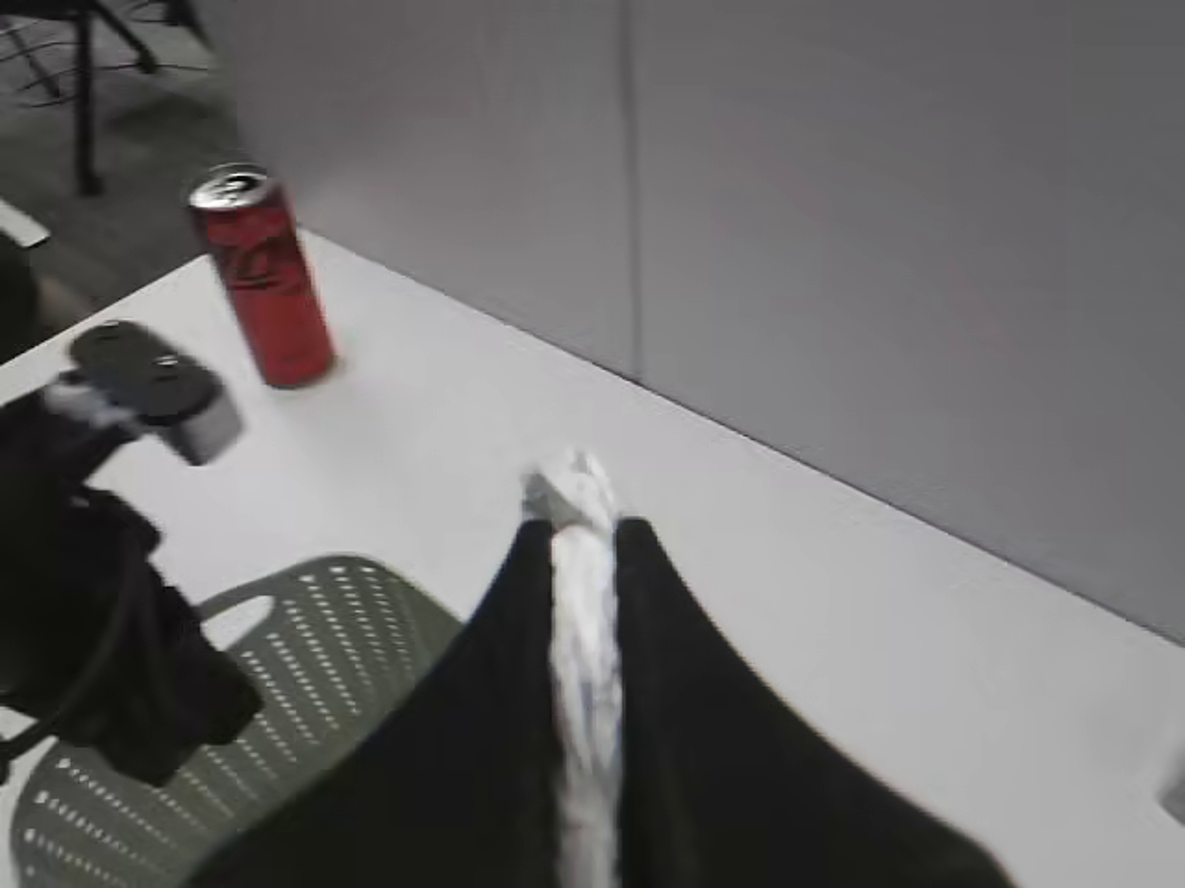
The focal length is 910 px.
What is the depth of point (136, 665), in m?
0.26
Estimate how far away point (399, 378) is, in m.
0.62
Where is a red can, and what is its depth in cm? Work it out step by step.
Position in the image: (241, 208)
Endpoints: (221, 166), (313, 381)
Apparent size = sqrt((313 - 221)**2 + (381 - 166)**2) = 234 px
Real size ~ 14.8 cm
Distance = focal length * real size / apparent size = 910 * 14.8 / 234 = 57.6 cm
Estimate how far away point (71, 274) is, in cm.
185.3
